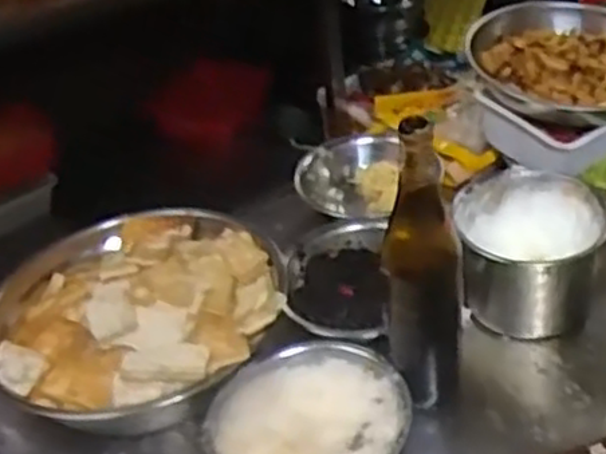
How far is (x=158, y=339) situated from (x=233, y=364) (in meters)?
0.071

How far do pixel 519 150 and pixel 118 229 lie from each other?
430mm

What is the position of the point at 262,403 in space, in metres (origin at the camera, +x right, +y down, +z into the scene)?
(-0.030, 0.150, 0.782)

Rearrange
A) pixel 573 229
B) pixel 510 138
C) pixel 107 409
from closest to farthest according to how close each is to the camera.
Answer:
pixel 107 409
pixel 573 229
pixel 510 138

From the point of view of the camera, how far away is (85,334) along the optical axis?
803mm

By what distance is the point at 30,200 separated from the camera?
211.7 centimetres

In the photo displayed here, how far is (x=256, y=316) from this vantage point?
2.563 ft

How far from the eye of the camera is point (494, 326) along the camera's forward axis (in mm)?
858

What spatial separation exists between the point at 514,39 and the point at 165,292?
502 mm

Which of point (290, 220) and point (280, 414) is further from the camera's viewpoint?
point (290, 220)

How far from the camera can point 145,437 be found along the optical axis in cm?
81.4

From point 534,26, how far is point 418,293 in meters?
0.436

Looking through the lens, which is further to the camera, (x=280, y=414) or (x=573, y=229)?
(x=573, y=229)

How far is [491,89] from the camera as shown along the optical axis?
945 millimetres

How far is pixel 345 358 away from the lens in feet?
2.614

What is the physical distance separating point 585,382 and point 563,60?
38.9 cm

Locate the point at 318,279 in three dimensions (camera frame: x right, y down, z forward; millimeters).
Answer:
(21, 53, 932)

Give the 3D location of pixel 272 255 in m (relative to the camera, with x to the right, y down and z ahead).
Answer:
(-0.025, 0.026, 0.873)

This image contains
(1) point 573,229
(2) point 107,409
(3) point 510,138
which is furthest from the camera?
(3) point 510,138

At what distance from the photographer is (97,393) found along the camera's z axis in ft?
2.494

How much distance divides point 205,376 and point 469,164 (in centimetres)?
42.8

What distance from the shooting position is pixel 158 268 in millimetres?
846
